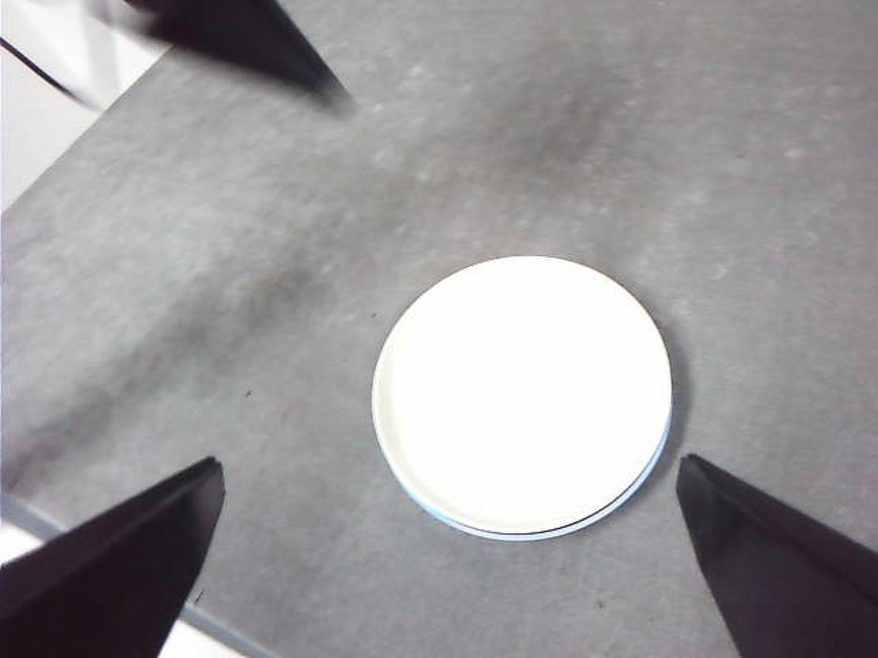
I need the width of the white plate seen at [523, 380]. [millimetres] 204 mm
